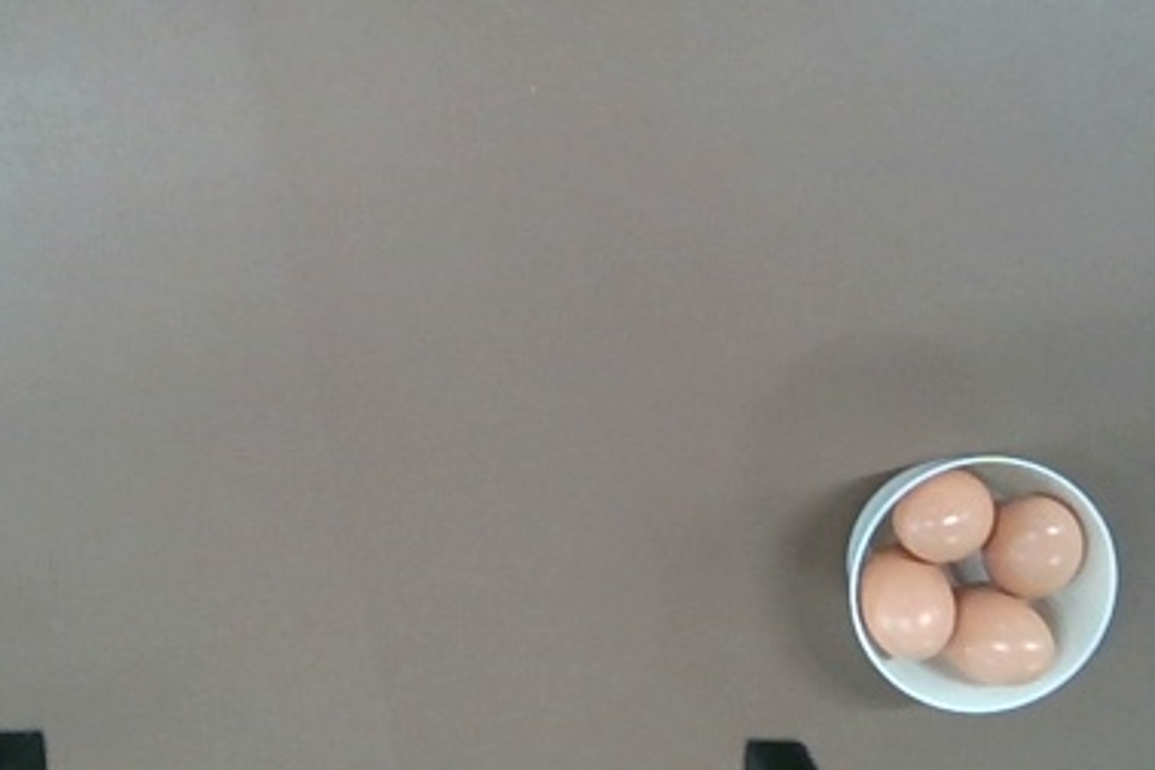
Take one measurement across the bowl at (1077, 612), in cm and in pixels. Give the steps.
Physical size ~ 11.5 cm
Edge pixels: (982, 456), (982, 713)
Apparent size = 713 - 456 = 257 px
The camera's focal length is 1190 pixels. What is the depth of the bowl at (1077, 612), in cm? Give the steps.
Distance from the camera = focal length * physical size / apparent size = 1190 * 11.5 / 257 = 53.2 cm
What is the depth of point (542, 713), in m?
0.581
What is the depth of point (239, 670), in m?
0.581
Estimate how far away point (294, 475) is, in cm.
56.8
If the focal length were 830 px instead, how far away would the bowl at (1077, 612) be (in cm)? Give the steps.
Distance from the camera = focal length * physical size / apparent size = 830 * 11.5 / 257 = 37.1 cm
